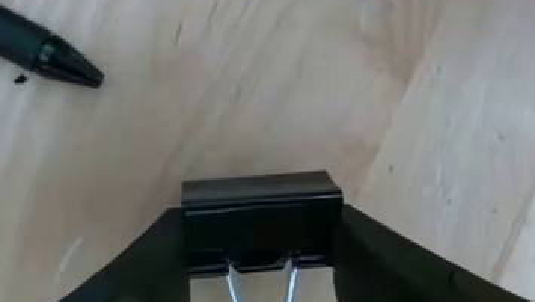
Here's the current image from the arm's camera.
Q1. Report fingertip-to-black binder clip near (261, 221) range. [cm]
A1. 1.0 centimeters.

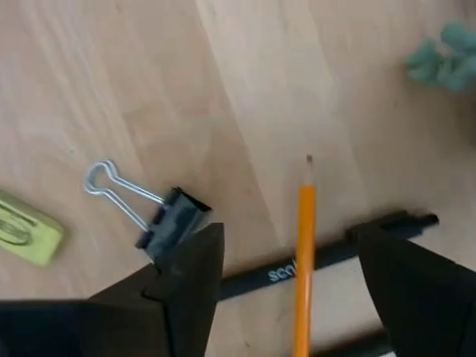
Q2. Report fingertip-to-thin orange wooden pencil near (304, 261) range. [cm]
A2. 3.9 centimeters.

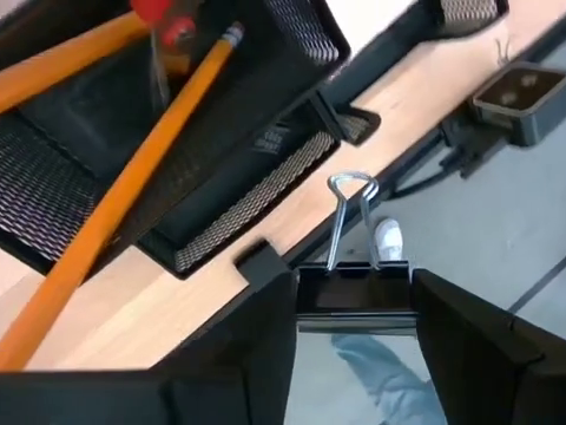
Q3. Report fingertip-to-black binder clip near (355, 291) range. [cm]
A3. 1.0 centimeters.

